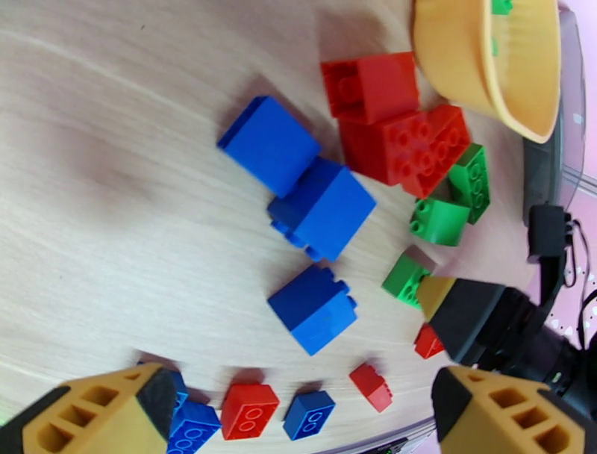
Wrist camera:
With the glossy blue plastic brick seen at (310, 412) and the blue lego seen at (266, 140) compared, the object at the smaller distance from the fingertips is the blue lego.
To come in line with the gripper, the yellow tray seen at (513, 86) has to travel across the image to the left.
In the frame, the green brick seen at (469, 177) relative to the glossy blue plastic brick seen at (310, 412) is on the right.
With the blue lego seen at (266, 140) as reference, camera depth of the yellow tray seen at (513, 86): farther.
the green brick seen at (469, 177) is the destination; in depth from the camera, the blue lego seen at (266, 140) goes farther
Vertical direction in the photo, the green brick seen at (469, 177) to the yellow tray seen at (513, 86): up.
